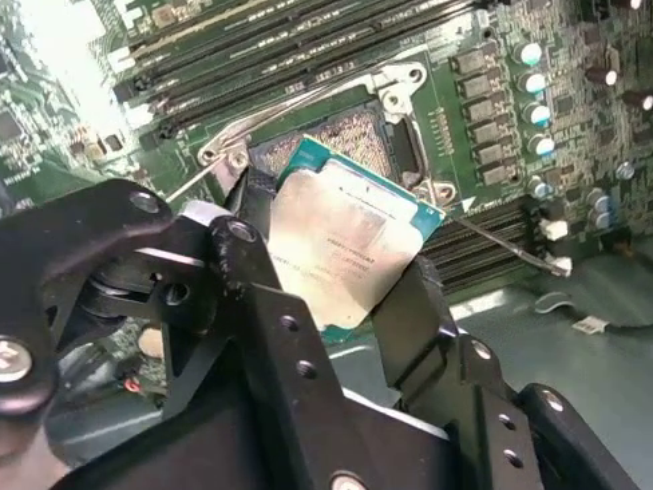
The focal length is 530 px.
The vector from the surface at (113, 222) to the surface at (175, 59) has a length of 0.137 meters.
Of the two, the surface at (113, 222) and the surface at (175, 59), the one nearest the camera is the surface at (113, 222).
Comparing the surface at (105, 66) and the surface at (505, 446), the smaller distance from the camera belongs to the surface at (505, 446).
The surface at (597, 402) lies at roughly 0.208 meters from the camera.
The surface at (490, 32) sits 0.222 meters from the camera.
